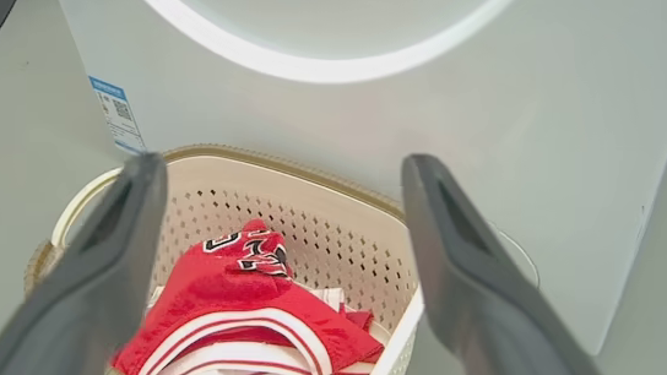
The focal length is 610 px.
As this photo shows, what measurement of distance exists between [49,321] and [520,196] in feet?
1.359

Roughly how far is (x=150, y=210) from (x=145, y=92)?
0.593 metres

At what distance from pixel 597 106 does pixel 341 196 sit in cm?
22.3

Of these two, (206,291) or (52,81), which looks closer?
(206,291)

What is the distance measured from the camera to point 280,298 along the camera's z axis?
0.492 metres

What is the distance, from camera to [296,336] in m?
0.471

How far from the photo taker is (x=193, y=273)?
1.614 feet

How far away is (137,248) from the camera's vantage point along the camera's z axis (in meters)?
0.087

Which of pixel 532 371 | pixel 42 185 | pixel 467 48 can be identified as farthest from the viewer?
pixel 42 185

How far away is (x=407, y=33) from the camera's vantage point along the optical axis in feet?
1.402

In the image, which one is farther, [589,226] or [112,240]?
[589,226]

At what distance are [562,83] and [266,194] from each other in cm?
29.0

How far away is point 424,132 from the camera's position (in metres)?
0.458

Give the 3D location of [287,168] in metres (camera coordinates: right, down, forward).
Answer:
(-0.044, -0.017, 0.552)

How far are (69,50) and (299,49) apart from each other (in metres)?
0.701

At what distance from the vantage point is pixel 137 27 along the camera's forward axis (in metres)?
0.574

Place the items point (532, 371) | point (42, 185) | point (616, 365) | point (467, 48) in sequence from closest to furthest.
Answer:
point (532, 371) → point (467, 48) → point (616, 365) → point (42, 185)

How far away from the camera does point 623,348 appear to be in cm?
56.2

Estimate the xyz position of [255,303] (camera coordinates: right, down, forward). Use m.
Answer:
(-0.064, 0.092, 0.492)

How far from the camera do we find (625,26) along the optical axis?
13.02 inches

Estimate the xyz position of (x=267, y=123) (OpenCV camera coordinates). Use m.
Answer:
(-0.062, -0.060, 0.555)

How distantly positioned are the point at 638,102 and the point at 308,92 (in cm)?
24.0

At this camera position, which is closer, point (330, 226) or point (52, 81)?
point (330, 226)
